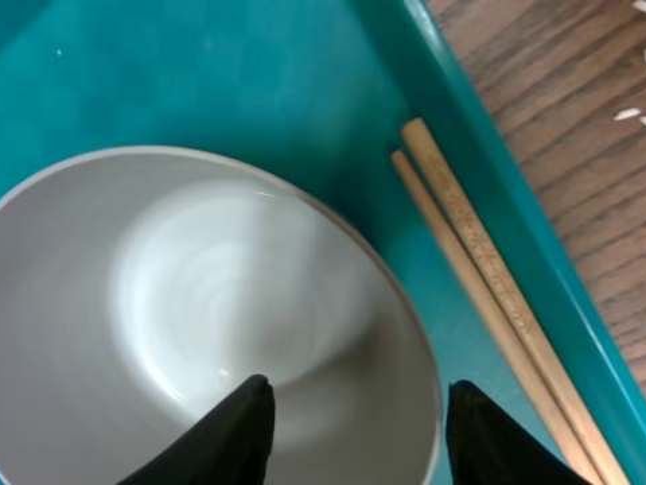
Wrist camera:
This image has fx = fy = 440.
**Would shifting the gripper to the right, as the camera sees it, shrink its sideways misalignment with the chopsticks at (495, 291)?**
yes

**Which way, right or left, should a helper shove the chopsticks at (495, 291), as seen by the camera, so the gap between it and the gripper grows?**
right

